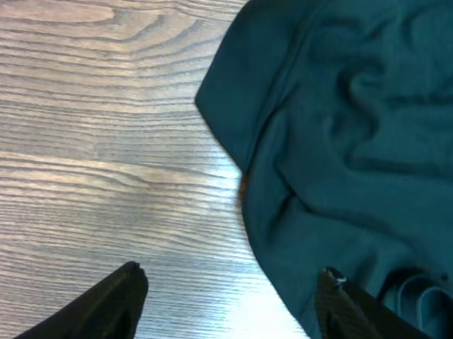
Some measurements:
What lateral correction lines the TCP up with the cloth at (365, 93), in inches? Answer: right: 4.3 in
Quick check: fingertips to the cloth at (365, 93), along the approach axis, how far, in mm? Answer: ~182 mm
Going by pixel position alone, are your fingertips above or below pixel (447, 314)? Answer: above
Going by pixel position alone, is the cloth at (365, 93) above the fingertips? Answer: yes
